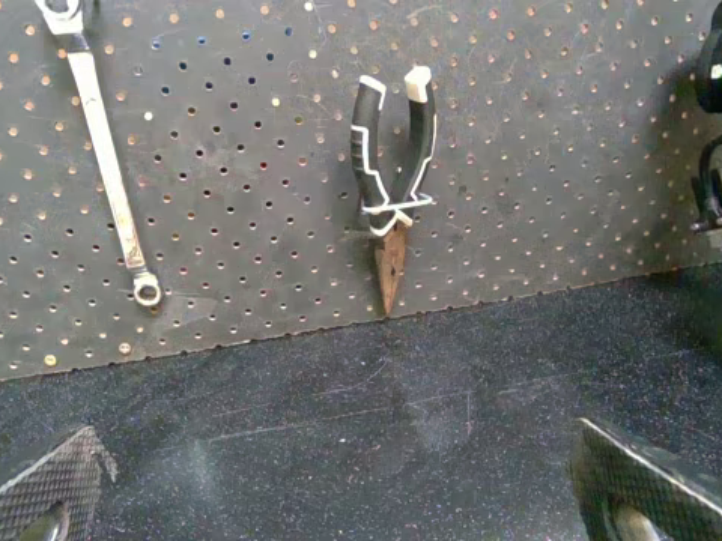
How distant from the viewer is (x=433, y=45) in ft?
1.012

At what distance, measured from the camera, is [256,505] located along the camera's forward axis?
246 mm

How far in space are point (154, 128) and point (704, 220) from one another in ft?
1.243

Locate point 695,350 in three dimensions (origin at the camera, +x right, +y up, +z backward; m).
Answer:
(0.225, -0.054, -0.345)

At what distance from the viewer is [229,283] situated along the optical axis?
0.340m

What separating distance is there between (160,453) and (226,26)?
0.251 metres

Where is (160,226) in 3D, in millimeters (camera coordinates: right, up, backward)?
(-132, 29, -312)

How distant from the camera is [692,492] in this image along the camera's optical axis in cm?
7.3

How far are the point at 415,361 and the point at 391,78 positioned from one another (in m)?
0.188

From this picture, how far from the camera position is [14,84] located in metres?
0.259

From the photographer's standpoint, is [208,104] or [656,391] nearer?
[208,104]

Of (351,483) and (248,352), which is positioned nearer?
(351,483)

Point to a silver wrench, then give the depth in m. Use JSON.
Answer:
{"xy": [110, 157], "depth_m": 0.280}

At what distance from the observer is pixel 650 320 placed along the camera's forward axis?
1.234ft

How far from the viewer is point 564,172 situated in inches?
14.50

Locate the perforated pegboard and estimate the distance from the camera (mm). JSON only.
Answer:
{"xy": [573, 151], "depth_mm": 363}

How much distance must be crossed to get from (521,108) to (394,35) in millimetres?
103

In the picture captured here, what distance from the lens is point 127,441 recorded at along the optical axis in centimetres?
28.1

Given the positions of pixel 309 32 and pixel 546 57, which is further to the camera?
pixel 546 57
